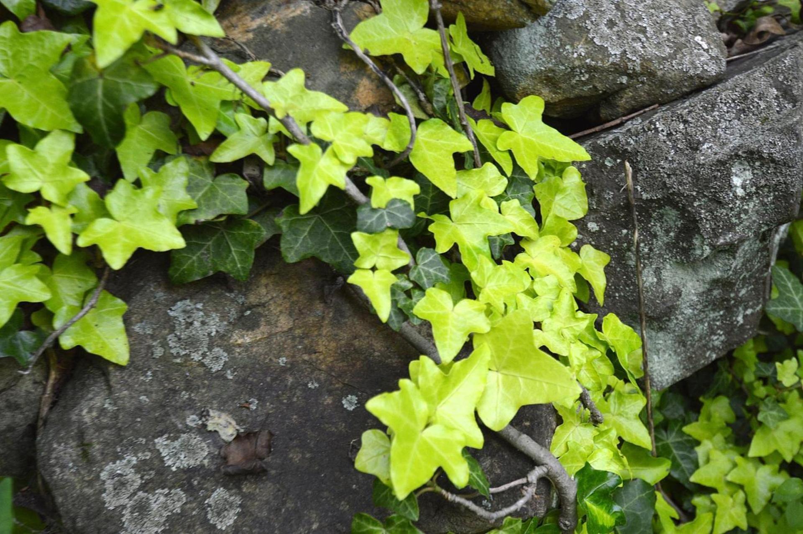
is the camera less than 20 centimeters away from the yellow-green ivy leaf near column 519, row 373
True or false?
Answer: False.
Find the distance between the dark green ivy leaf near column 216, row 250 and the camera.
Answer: 36.3 centimeters.
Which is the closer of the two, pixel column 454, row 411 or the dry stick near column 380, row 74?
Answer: Pixel column 454, row 411.
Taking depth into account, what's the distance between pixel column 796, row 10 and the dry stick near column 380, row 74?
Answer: 36.7 centimeters.
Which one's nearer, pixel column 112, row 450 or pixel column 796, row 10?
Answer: Pixel column 112, row 450.
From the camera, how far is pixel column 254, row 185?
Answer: 36.9 centimeters.
